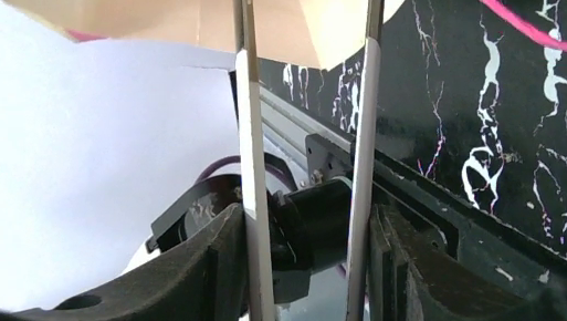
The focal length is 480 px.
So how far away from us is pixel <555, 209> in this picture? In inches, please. Measured from the camera, pixel <555, 209> is 7.7 inches away.
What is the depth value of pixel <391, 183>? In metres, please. The distance from the camera to pixel <391, 183> is 0.328 metres.
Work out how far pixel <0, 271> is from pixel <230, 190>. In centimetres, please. Straight-line distance, pixel <0, 271> to pixel <230, 190>: 42.0 centimetres.
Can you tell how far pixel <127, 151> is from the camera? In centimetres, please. Pixel <127, 151> lies at roughly 60.2 centimetres from the camera.
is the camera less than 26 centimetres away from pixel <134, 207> no
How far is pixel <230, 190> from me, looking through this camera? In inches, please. Pixel <230, 190> is at a depth of 12.5 inches.
